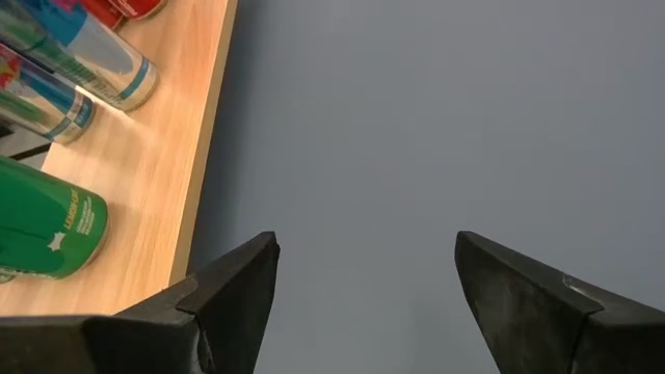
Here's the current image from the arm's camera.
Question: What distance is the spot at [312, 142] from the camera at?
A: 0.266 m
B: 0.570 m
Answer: A

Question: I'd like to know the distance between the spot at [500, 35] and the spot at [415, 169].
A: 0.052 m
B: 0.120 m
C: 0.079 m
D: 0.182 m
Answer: B

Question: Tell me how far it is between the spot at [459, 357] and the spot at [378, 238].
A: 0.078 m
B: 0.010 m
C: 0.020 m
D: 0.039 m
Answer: A

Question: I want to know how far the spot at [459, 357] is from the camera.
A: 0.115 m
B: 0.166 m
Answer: B

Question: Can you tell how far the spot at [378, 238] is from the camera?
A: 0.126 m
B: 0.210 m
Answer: B

